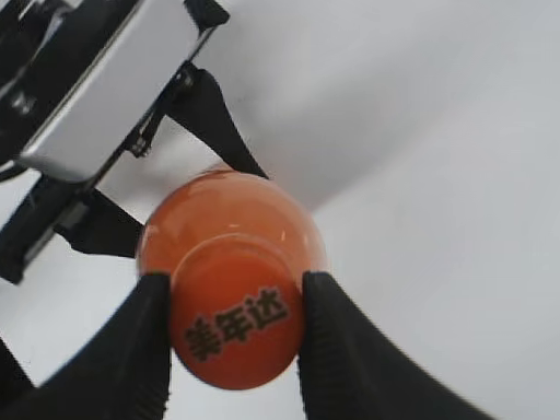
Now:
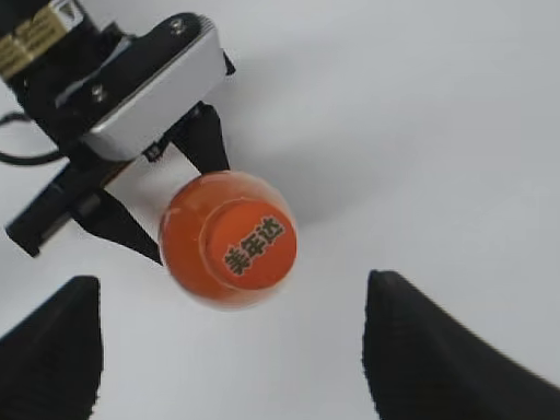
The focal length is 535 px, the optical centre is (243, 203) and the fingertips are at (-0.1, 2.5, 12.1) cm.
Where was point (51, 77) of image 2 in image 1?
out of view
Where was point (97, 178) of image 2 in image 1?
[70, 190]
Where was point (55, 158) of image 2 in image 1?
[18, 172]
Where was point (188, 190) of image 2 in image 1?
[171, 203]
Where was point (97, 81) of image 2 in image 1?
[20, 86]
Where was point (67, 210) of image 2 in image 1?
[50, 225]
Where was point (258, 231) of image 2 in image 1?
[248, 305]
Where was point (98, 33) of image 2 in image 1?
[38, 8]
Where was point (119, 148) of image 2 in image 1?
[69, 168]
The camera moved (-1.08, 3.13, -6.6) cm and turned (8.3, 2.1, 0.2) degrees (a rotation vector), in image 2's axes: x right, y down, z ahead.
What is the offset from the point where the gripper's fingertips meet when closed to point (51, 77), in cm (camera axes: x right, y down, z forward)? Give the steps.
Same point in image 1: out of view, so can't triangulate
Depth: about 26.7 cm
Right of the camera = (x - centre x) * depth / focal length = (51 - 243) * 26.7 / 535 = -9.6 cm
Down from the camera = (y - centre y) * depth / focal length = (77 - 203) * 26.7 / 535 = -6.3 cm
From the fingertips = (right, down, depth) - fingertips = (-9.6, -6.3, 26.7) - (-0.1, 2.5, 12.1) = (-9.5, -8.8, 14.6) cm
Would the fingertips close on that exact spot? no
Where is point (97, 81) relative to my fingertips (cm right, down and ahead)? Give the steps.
Same point in image 1: (20, 86)
Lens distortion: small
Corrected for the turn = (20, 86) rotated by (-8.3, -2.1, -0.2) degrees = (1, 165)
Disparity in x = 1 - 97 = -96 px
Pixels from centre = 1 - 243 = -242 px
Depth = (focal length * move right - pixels from centre * move ahead) / disparity = (535 * (-1.08) - (-242) * (-6.6)) / (-96) = (-577.8 - 1597.2) / (-96) = -2175 / (-96) = 22.7 cm
Right of the camera = (x - centre x) * depth / focal length = (97 - 243) * 22.7 / 535 = -6.2 cm
Down from the camera = (y - centre y) * depth / focal length = (81 - 203) * 22.7 / 535 = -5.2 cm
From the fingertips = (right, down, depth) - fingertips = (-6.2, -5.2, 22.7) - (-0.1, 2.5, 12.1) = (-6.1, -7.7, 10.6) cm
Would the fingertips close on that exact spot? no
